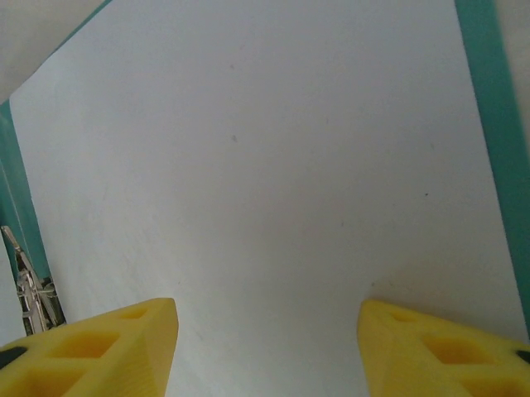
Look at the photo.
Query: Pulling the teal strip at <477, 14> toward the side edge of the photo it's farthest from: right or left?
A: right B: left
Result: B
Query: From the camera's viewpoint, should the teal strip at <477, 14> be moved left or right to close the sideways gap to the metal clip at <43, 314>?
A: right B: left
Result: B
Query: Once the picture is rotated 180 degrees, which would have the larger top-origin y pixel value, the metal clip at <43, 314> or the teal strip at <477, 14>?
A: the metal clip B: the teal strip
Result: B
Query: When handing tools across in bottom-to-top image order, which of the metal clip at <43, 314> or the teal strip at <477, 14> passes over first?
A: the metal clip B: the teal strip
Result: A
